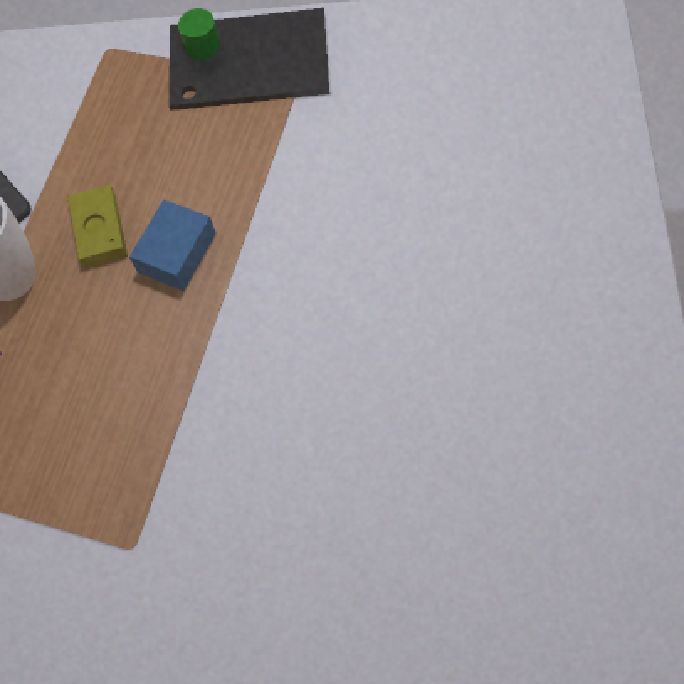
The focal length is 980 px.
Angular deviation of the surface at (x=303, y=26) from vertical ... 90°
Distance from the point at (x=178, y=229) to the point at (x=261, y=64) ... 21.0 cm
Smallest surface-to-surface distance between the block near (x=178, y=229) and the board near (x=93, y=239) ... 1.8 cm
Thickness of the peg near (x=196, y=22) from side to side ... 3.6 cm
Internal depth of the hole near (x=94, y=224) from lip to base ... 0.5 cm
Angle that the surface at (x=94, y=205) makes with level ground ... 1°
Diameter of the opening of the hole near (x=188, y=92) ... 1.5 cm
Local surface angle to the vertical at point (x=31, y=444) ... 90°
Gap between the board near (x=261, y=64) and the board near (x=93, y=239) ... 10.6 cm
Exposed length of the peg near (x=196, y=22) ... 3.4 cm
